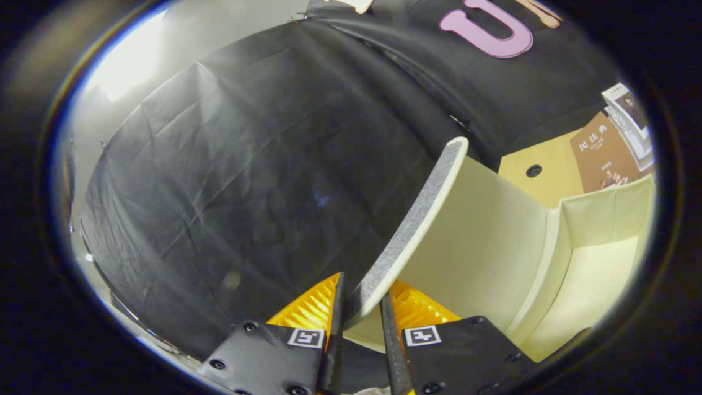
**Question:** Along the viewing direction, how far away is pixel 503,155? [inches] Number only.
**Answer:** 27.7

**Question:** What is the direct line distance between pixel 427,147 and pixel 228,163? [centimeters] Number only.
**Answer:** 65.9

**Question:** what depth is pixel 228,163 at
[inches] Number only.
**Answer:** 19.9

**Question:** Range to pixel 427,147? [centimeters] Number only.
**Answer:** 67.7

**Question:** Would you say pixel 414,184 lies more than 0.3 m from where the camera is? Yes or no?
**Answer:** Yes

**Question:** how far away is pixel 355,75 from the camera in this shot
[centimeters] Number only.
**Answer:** 64.3

